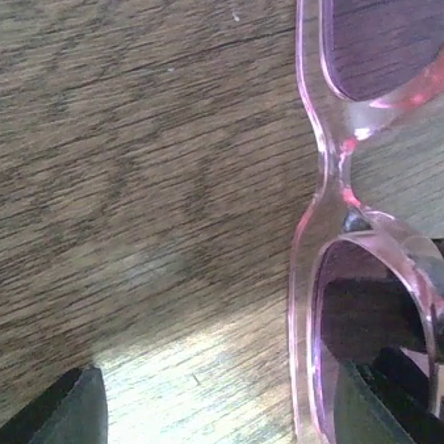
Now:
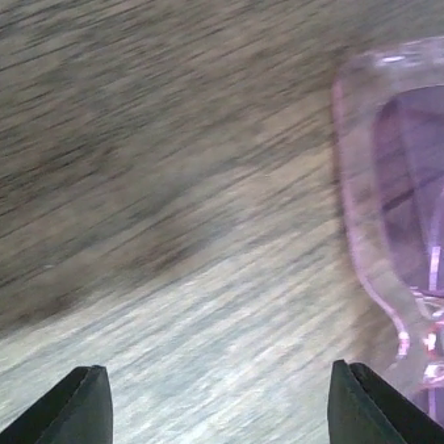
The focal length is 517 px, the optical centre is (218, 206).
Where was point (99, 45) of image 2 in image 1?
[47, 362]
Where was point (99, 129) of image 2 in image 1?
out of view
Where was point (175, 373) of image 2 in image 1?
out of view
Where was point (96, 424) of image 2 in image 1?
on the gripper
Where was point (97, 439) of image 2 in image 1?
on the gripper
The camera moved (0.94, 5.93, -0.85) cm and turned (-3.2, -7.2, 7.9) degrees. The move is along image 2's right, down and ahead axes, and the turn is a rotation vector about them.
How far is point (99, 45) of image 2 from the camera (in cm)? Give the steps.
Same point in image 1: (47, 362)
Lens distortion: small
With the camera's turn undone = (47, 362) rotated by (3.2, 7.2, -7.9) degrees = (138, 343)
Parallax in y = 343 - 45 = 298 px
Pixels from centre = 343 - 206 = 137 px
Depth = (focal length × move down - pixels from centre × move ahead) / parallax = (517 × 5.93 - 137 × (-0.85)) / 298 = (3065.81 - (-116.45)) / 298 = 3182.26 / 298 = 10.7 cm
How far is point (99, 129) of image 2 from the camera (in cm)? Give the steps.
Same point in image 1: out of view, so can't triangulate
Estimated depth ≈ 10.9 cm
